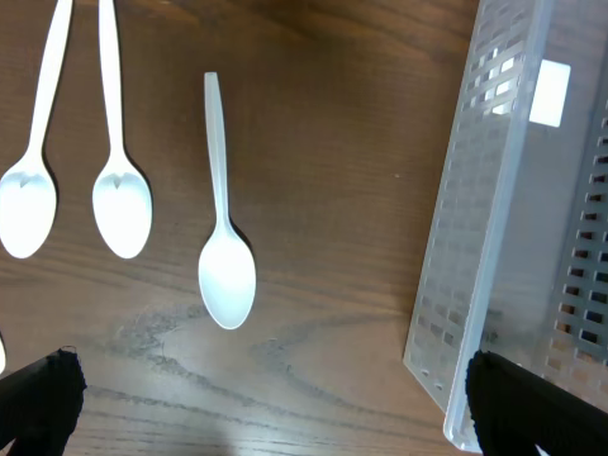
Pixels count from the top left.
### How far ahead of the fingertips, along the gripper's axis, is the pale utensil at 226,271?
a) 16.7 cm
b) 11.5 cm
a

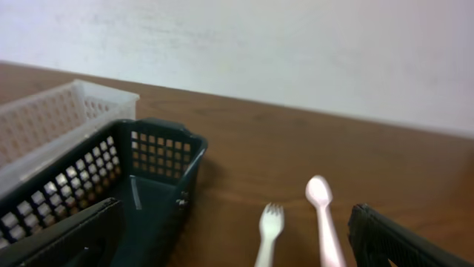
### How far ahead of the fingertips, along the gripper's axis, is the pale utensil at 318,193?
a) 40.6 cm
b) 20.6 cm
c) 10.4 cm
b

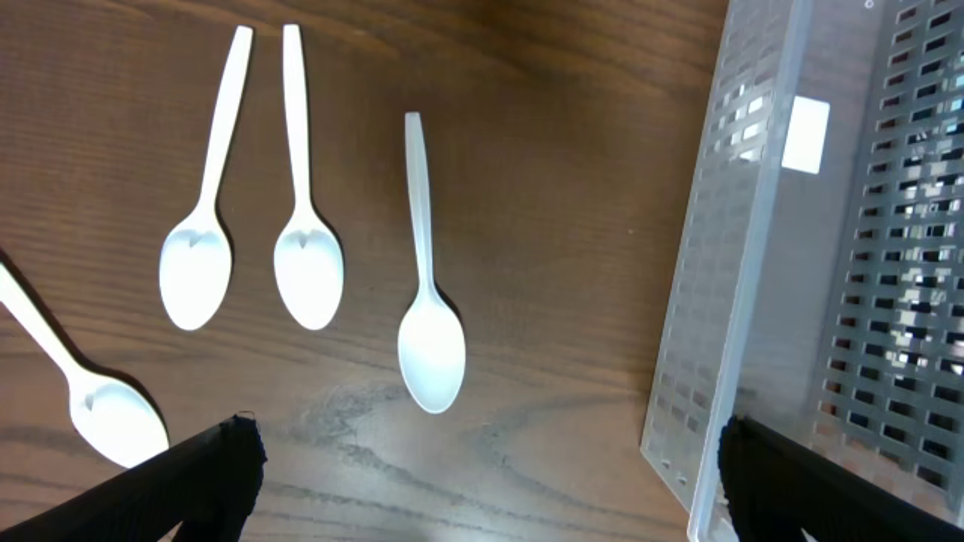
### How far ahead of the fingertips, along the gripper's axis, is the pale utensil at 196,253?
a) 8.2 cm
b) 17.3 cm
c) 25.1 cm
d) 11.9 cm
b

